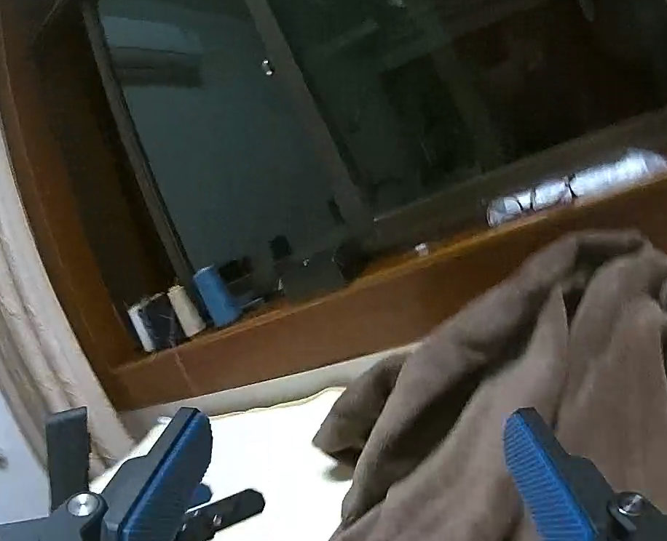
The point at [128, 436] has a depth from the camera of 94.1 centimeters.
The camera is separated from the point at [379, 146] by 61.3 centimeters.
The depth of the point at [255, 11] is 62.1 centimeters.
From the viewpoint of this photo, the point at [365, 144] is 62.1 centimeters away.
